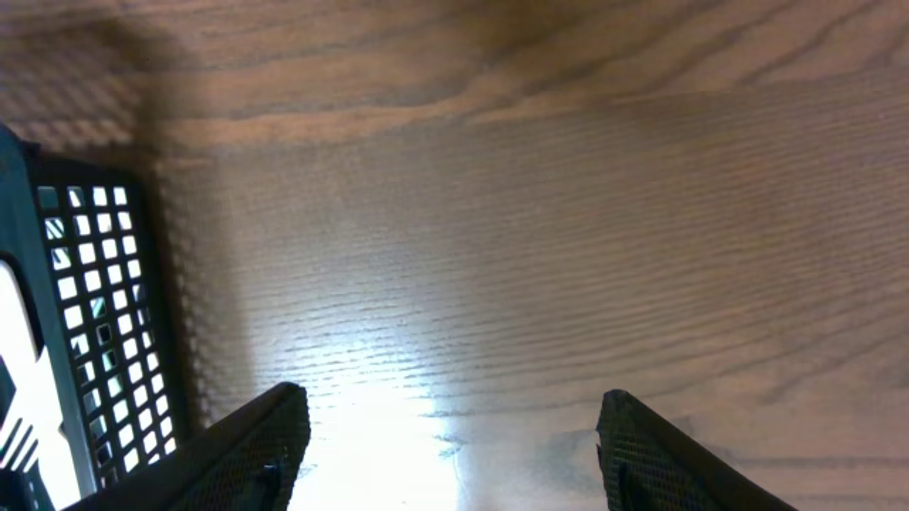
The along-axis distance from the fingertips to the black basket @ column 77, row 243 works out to 0.104 m.
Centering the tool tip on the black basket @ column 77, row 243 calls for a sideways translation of 0.158 m to the left.
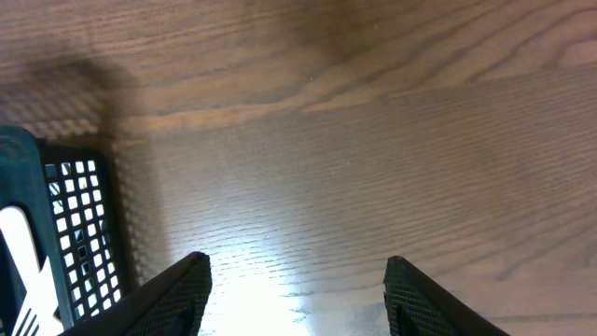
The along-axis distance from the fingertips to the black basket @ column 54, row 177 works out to 0.104 m.
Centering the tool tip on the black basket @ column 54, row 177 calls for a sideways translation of 0.160 m to the left.
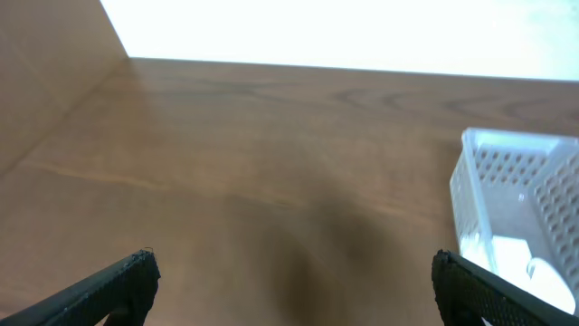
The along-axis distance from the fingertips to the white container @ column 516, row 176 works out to 0.264 m.
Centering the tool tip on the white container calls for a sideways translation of 0.293 m to the right.
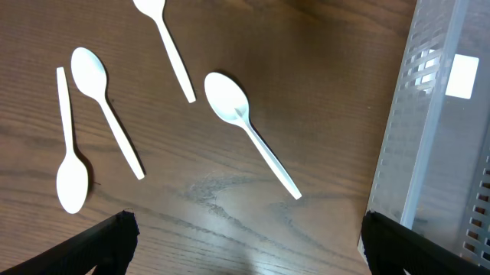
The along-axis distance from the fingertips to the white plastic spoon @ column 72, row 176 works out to 0.162 m.
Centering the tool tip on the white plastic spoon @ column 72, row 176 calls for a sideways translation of 0.199 m to the left.
